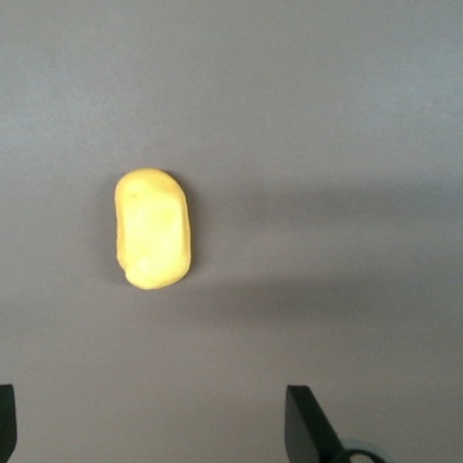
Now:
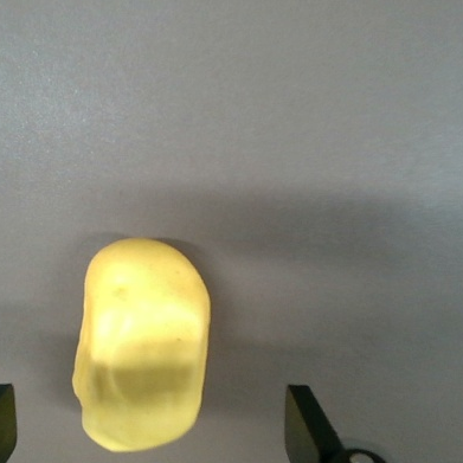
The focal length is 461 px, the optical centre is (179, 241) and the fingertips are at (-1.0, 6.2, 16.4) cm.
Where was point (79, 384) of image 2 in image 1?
[118, 256]
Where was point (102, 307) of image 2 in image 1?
[125, 206]
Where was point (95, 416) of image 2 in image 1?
[128, 270]
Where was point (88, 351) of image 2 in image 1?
[122, 235]
